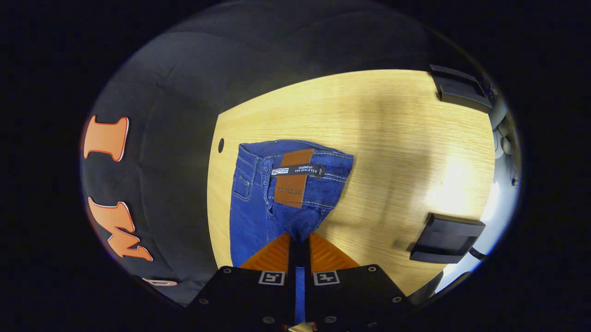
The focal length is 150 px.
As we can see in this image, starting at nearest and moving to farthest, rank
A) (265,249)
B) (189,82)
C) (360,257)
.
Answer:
1. (265,249)
2. (360,257)
3. (189,82)

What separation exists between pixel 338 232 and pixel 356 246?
3.2 cm

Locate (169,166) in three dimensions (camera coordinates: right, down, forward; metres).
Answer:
(-0.437, -0.013, 0.370)

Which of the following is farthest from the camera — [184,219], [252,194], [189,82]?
[184,219]

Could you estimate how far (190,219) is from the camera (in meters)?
0.457

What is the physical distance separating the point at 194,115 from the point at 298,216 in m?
0.524

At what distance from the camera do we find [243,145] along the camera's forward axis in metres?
0.304

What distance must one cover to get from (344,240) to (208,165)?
0.543 metres

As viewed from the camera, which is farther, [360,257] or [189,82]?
[189,82]

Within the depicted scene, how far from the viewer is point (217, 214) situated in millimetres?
434

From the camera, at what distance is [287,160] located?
7.47 inches

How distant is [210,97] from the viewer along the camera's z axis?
42.3 centimetres

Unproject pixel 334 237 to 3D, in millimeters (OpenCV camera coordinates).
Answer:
(49, 101, 171)

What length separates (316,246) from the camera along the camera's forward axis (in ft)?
0.341

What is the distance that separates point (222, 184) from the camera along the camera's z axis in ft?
1.304

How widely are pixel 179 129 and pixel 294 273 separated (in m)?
0.551

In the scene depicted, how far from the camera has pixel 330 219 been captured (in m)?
0.178

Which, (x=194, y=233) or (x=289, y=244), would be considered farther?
(x=194, y=233)

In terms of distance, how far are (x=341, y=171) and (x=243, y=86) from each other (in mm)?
596

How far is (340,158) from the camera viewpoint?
0.520 feet

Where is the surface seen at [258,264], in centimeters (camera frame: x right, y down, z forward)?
(-2.5, 7.2, 7.7)

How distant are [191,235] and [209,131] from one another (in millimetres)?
502

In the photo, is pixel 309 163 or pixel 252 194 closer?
pixel 309 163
